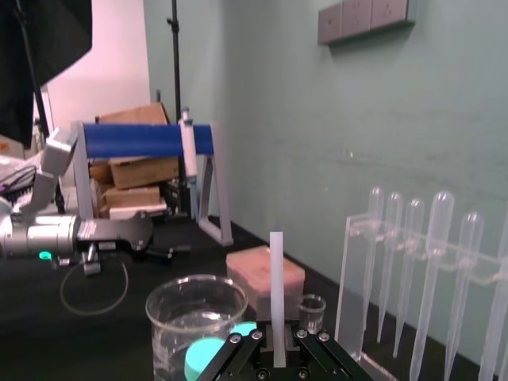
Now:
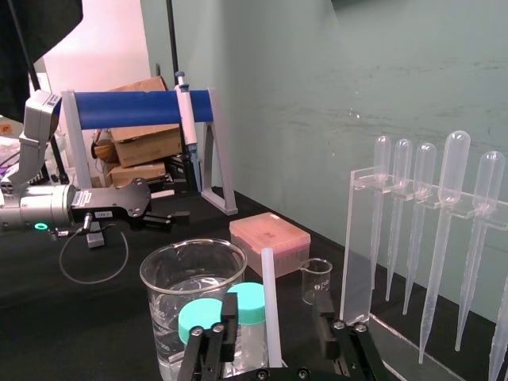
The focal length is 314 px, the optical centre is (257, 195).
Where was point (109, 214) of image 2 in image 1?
[113, 246]
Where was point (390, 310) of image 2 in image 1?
[380, 350]
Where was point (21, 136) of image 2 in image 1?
[38, 171]
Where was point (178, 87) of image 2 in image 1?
[183, 122]
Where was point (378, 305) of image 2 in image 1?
[369, 343]
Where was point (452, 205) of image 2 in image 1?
[439, 258]
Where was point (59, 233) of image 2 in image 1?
[60, 262]
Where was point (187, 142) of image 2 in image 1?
[188, 174]
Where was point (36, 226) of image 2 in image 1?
[40, 256]
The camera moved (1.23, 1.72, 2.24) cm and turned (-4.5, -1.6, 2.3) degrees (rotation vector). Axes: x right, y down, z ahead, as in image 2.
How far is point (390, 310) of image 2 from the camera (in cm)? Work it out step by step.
Same point in image 1: (380, 350)
Lens distortion: small
Without the rotation = (380, 350) rotated by (4.5, 1.6, -2.3) degrees = (391, 317)
Disparity in y = 317 - 310 = 7 px, too small to triangulate
Depth by eye: about 38.7 cm
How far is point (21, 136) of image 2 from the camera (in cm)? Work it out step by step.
Same point in image 1: (38, 171)
Lens distortion: small
Without the rotation = (38, 171) rotated by (4.5, 1.6, -2.3) degrees = (48, 155)
Disparity in x = 48 - 21 = 27 px
Pixels from centre = 48 - 257 = -209 px
Depth = (focal length * move right - pixels from centre * move ahead) / disparity = (314 * 1.23 - (-209) * 2.24) / 27 = (386.22 - (-468.16)) / 27 = 854.38 / 27 = 31.6 cm
